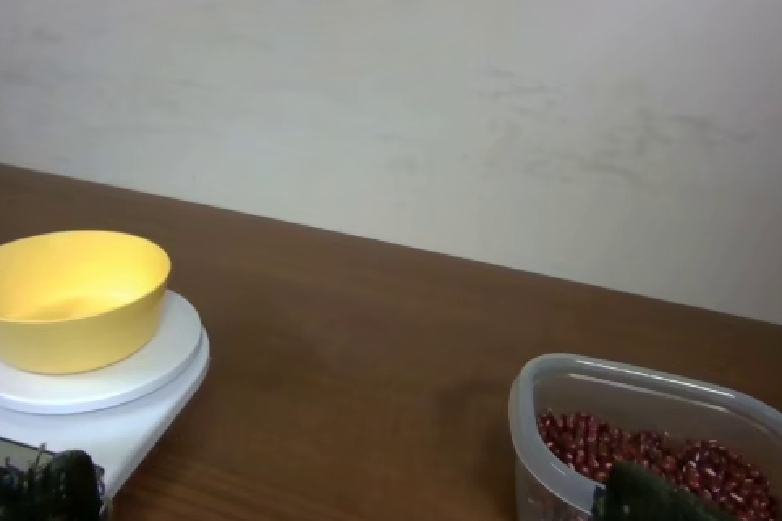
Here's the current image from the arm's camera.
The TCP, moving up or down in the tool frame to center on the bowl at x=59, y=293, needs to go 8.4 cm down.
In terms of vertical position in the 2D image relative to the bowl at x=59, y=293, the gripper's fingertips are further down.
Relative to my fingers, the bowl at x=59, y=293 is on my left.
